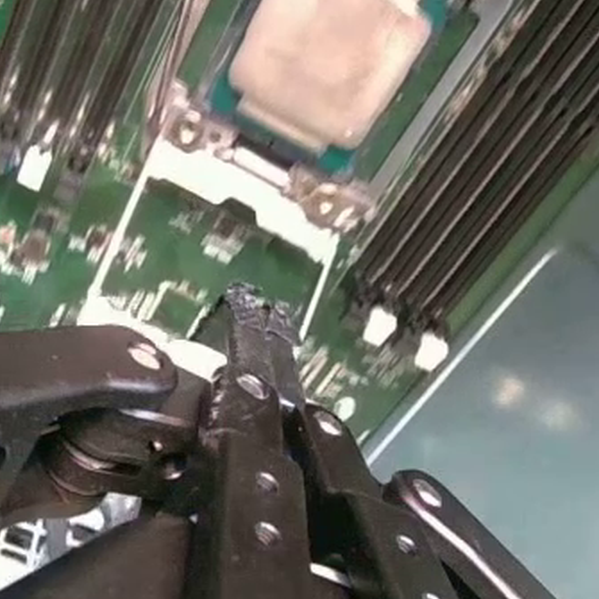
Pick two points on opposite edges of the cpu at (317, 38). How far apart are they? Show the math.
Real size ≈ 4.3 cm
Edges: (260, 5), (399, 87)
Apparent size = √((399 - 260)² + (87 - 5)²) = 161 px
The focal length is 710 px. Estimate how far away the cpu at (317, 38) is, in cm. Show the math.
Depth = focal length · real size / apparent size = 710 · 4.3 / 161 = 19.0 cm
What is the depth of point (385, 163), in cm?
20.8
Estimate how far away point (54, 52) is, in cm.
19.0
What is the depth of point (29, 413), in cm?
9.2
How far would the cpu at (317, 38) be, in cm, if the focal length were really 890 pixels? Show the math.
Depth = focal length · real size / apparent size = 890 · 4.3 / 161 = 23.8 cm
